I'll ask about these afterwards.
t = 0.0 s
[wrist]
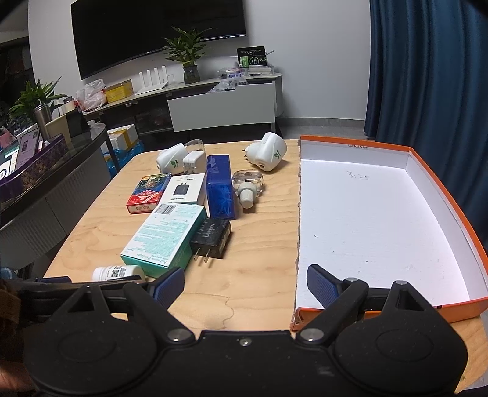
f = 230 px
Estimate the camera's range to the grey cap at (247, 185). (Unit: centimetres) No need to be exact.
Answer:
30 centimetres.
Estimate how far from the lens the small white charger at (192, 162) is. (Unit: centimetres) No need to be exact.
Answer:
35 centimetres.
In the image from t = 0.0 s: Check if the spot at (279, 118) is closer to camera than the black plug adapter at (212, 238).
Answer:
No.
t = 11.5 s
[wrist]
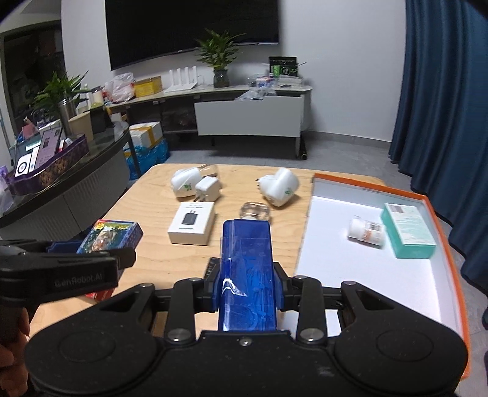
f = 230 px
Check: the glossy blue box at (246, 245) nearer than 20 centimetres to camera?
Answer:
Yes.
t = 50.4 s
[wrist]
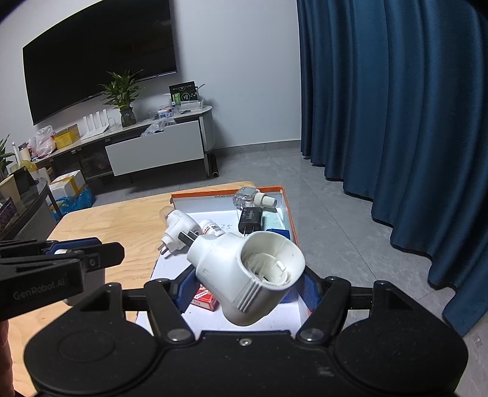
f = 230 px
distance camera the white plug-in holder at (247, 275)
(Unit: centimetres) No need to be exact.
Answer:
9 centimetres.
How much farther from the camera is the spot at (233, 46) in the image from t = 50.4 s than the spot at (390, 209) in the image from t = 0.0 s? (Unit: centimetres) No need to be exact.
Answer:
94 centimetres.
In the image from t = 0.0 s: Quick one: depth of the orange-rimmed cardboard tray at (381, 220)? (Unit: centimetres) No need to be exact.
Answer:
26 centimetres.
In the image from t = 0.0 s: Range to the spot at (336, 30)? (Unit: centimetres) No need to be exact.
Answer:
104 centimetres.
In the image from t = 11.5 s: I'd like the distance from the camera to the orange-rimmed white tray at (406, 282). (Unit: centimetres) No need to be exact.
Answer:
24 centimetres.
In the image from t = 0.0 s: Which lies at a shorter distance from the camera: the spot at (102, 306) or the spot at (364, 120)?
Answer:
The spot at (102, 306).
